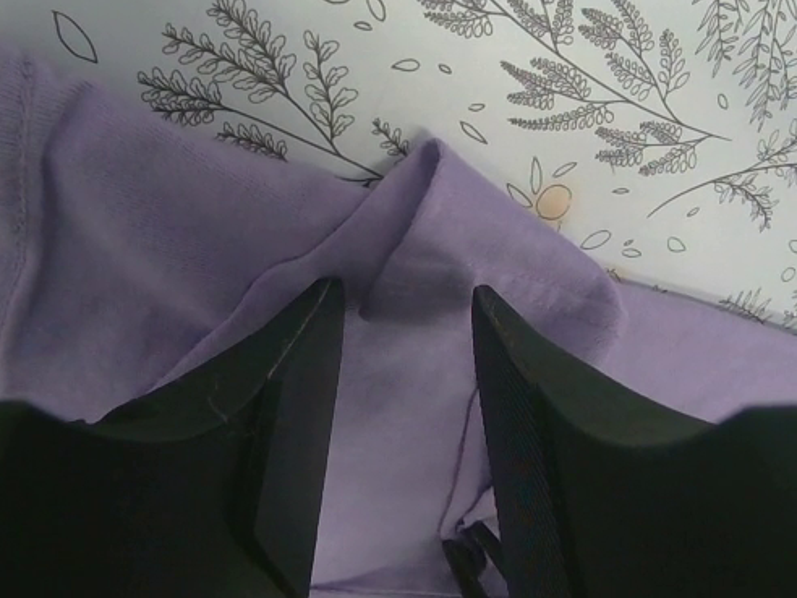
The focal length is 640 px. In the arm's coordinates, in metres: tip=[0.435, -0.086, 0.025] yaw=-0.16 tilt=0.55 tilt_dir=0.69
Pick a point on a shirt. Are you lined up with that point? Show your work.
Shirt: at (98, 245)
Spot straight below the gripper: (400, 292)
Error right in the picture ≈ -0.062 m
Error up in the picture ≈ 0.024 m
Picture right, in the arm's axes = (cos(yaw), sin(yaw)) = (cos(-0.16), sin(-0.16)) = (0.987, -0.159)
Picture up, in the arm's axes = (-sin(yaw), cos(yaw)) = (0.159, 0.987)
Move = error right × picture right + error up × picture up = -0.062 × (0.987, -0.159) + 0.024 × (0.159, 0.987) = (-0.057, 0.034) m
Goal = tip + move = (0.435, -0.086) + (-0.057, 0.034) = (0.378, -0.052) m
Length of the move = √((-0.057)² + 0.034²) = 0.066 m
Lined up (within 0.02 m)? 0.066 ≥ 0.02, so no
